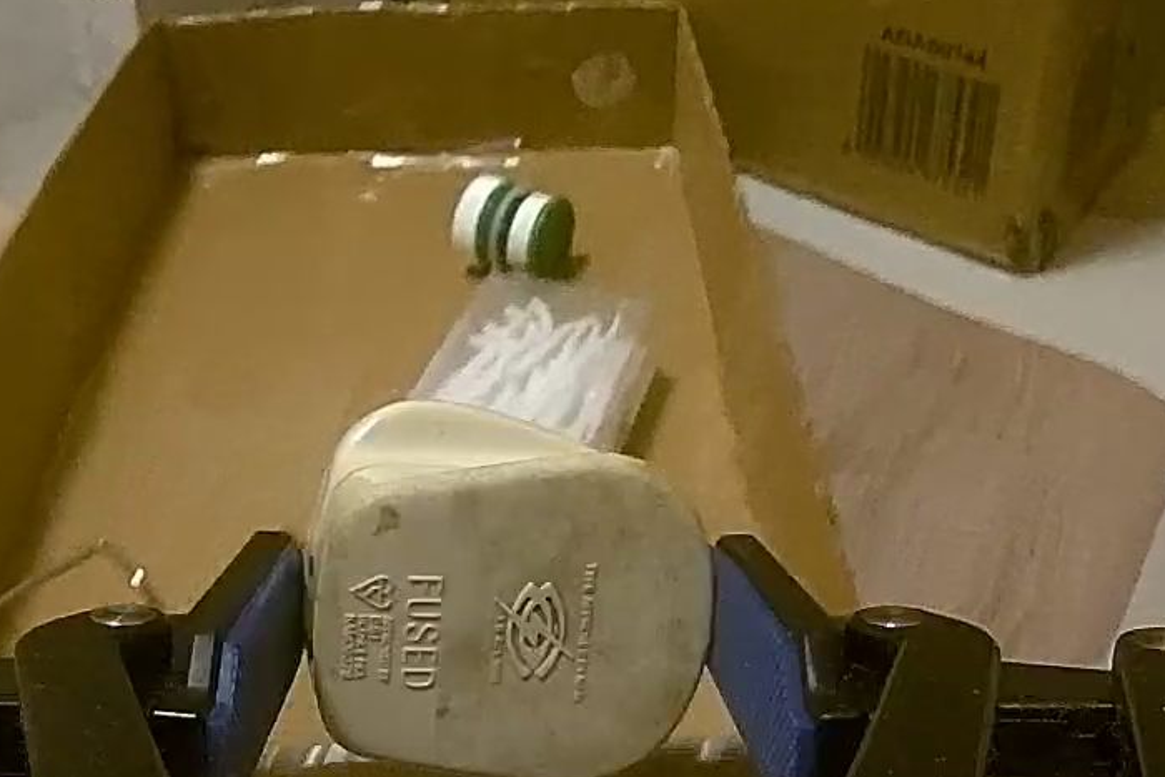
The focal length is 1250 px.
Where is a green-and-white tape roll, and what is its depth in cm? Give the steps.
Location: (513, 223)
Edge pixels: (451, 224), (574, 230)
Apparent size = sqrt((574 - 451)^2 + (230 - 224)^2) = 123 px
True size ≈ 4.2 cm
Depth = focal length * true size / apparent size = 1250 * 4.2 / 123 = 42.7 cm
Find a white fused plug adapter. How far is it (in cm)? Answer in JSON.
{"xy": [510, 611], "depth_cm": 12.6}
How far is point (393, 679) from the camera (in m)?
0.13
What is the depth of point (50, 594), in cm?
31.6
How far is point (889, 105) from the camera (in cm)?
43.3
